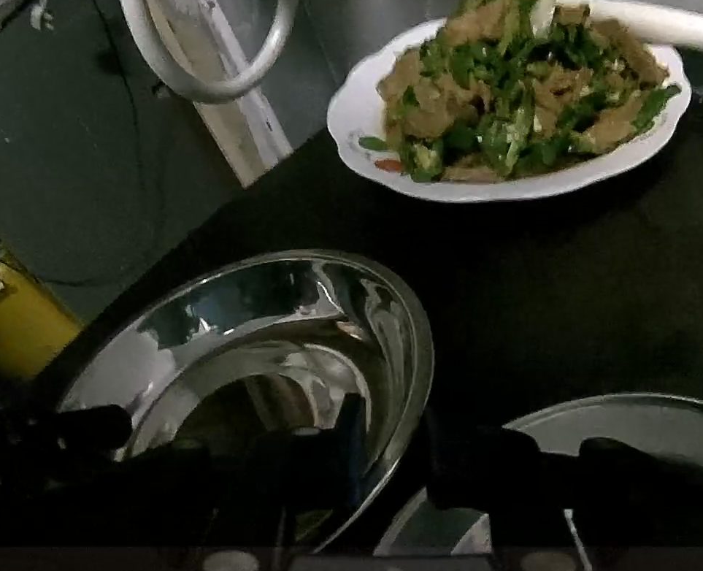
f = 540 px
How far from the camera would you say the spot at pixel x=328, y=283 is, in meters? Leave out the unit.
0.202
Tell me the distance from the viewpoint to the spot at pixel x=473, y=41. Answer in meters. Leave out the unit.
0.238
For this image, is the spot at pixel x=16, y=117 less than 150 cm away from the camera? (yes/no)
yes
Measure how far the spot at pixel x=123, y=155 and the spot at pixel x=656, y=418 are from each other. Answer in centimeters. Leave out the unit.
90.4
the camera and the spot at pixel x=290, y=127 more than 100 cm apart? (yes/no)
no
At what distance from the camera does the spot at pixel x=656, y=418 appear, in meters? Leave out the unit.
0.153
